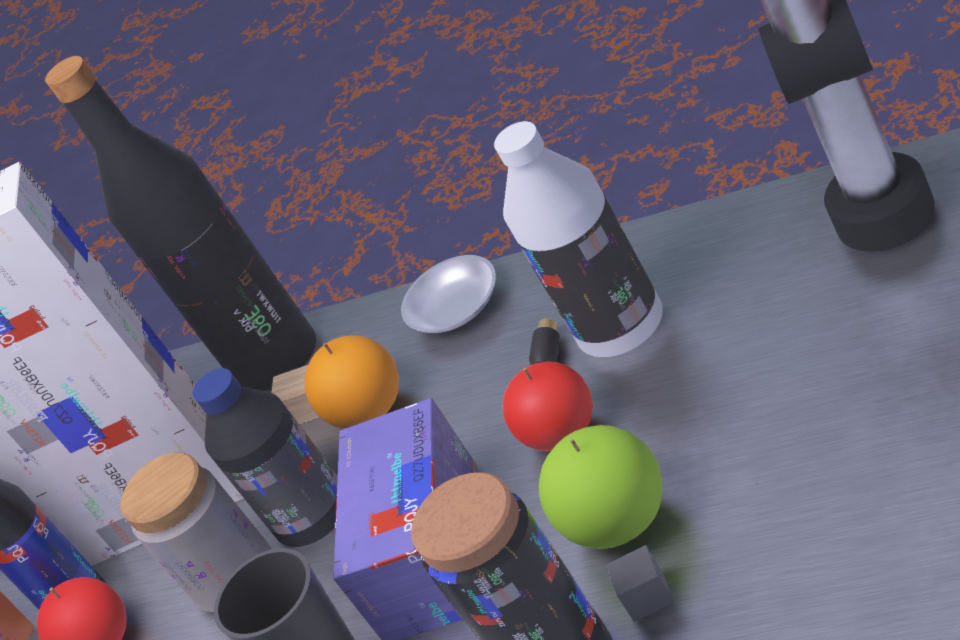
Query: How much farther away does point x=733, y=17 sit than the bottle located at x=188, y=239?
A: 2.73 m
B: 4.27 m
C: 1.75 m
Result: C
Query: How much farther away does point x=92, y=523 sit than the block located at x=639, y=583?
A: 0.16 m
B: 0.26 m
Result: B
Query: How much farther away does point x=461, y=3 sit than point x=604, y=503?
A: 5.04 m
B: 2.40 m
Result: B
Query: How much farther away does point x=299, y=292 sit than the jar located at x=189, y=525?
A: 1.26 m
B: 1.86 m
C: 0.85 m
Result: B
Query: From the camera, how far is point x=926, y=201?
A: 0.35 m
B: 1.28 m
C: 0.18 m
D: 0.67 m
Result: B
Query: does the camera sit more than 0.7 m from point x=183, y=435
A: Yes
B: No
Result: A
